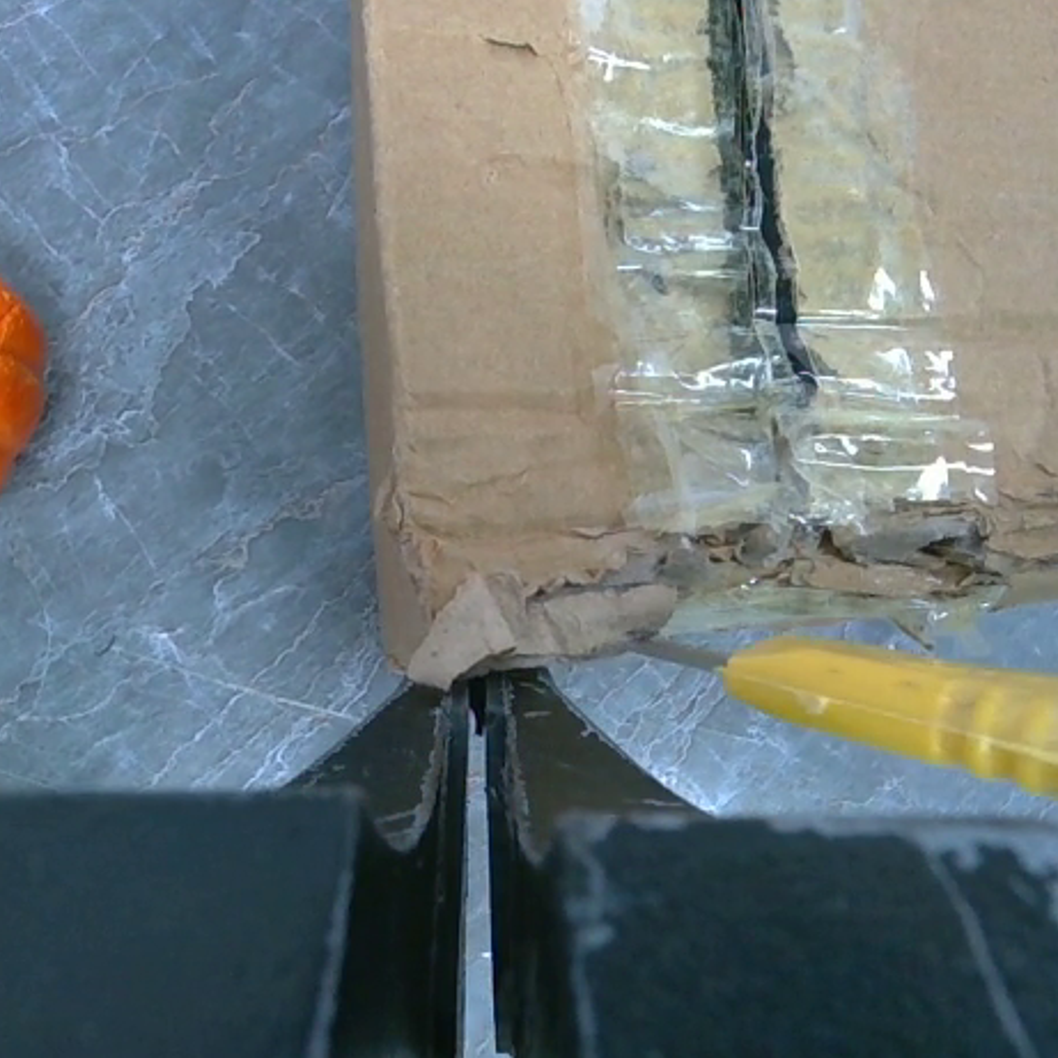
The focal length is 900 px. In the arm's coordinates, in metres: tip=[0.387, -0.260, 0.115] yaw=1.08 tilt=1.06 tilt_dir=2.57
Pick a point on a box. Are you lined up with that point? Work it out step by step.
Box: at (751, 297)
Where the gripper would land, going straight down: (479, 640)
Gap right in the picture: about 0.036 m
Gap up in the picture: about 0.049 m
Picture right, in the arm's axes = (cos(yaw), sin(yaw)) = (cos(1.08), sin(1.08)) = (0.471, 0.882)
Picture up, in the arm's axes = (-sin(yaw), cos(yaw)) = (-0.882, 0.471)
Move = gap right * picture right + gap up * picture up = 0.036 * (0.471, 0.882) + 0.049 * (-0.882, 0.471) = (-0.026, 0.055) m
Target = tip + move = (0.387, -0.260) + (-0.026, 0.055) = (0.361, -0.205) m
Length of the move = sqrt((-0.026)^2 + 0.055^2) = 0.061 m
Lined up (within 0.02 m)? 0.061 >= 0.02, so no
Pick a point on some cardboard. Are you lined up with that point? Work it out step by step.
Cardboard: at (512, 556)
Where the gripper would land, going straight down: (479, 640)
Gap right in the picture: about 0.000 m
Gap up in the picture: about 0.009 m
Picture right, in the arm's axes = (cos(yaw), sin(yaw)) = (cos(1.08), sin(1.08)) = (0.471, 0.882)
Picture up, in the arm's axes = (-sin(yaw), cos(yaw)) = (-0.882, 0.471)
Move = gap right * picture right + gap up * picture up = 0.000 * (0.471, 0.882) + 0.009 * (-0.882, 0.471) = (-0.008, 0.004) m
Target = tip + move = (0.387, -0.260) + (-0.008, 0.004) = (0.379, -0.256) m
Length of the move = sqrt((-0.008)^2 + 0.004^2) = 0.009 m
Lined up (within 0.02 m)? 0.009 < 0.02, so yes
